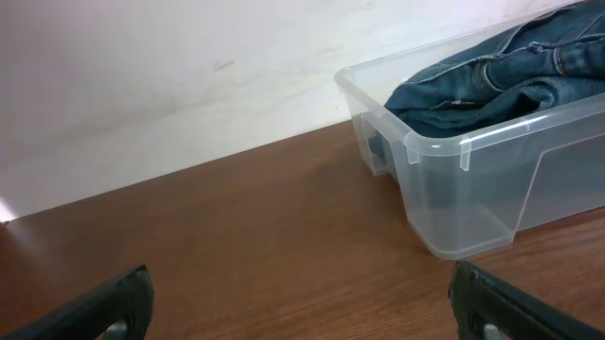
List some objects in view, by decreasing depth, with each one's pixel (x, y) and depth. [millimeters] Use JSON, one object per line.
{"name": "clear plastic bin", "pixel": [469, 194], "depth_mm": 241}
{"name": "blue denim jeans", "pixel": [549, 60], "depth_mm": 211}

